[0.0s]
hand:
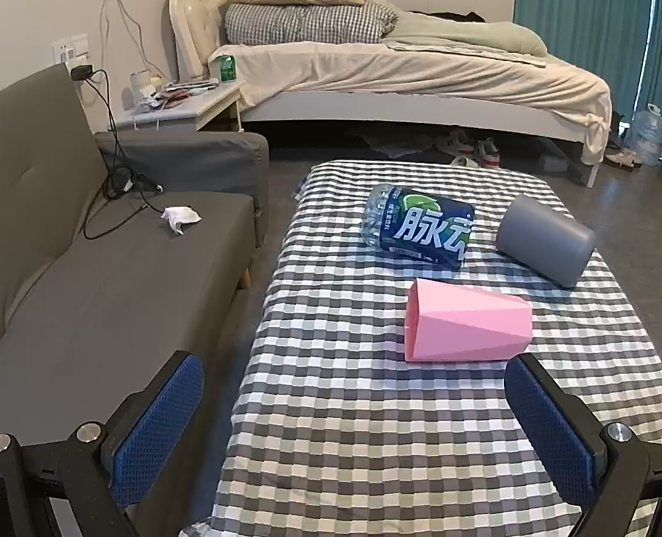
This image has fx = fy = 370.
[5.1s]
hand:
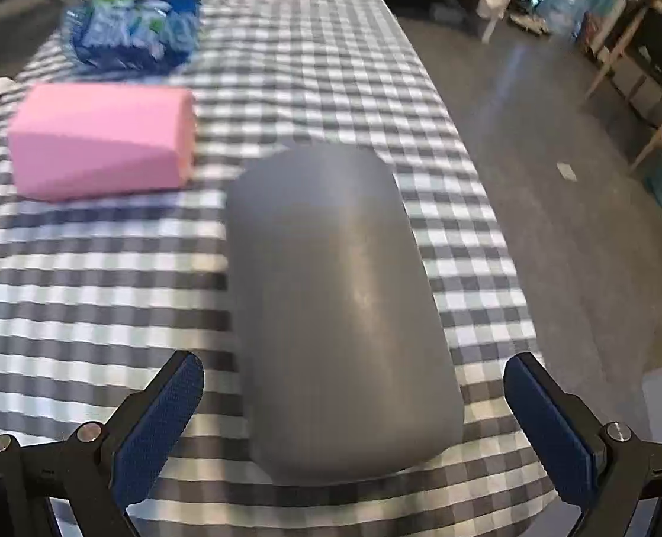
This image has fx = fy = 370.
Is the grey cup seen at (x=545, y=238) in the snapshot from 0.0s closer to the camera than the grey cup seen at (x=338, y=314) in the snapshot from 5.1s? no
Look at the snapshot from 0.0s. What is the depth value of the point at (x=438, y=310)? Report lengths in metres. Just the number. 0.251
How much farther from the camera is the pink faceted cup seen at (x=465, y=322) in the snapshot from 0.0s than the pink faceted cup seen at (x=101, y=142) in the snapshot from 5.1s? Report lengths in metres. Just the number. 0.113
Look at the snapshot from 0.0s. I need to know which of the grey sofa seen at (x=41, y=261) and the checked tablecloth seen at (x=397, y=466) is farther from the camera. grey sofa
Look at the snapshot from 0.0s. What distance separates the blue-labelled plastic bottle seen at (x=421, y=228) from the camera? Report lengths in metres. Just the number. 0.348
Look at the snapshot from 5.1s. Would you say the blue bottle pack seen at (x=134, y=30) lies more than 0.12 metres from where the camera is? yes
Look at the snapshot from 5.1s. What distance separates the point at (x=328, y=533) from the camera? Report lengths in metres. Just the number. 0.118
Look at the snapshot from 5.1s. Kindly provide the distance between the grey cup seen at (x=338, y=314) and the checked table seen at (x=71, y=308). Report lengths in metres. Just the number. 0.137
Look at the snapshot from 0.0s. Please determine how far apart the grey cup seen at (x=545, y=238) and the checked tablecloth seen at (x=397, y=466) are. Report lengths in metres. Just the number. 0.265
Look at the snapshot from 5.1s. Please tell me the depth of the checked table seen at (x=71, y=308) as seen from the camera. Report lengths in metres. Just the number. 0.144
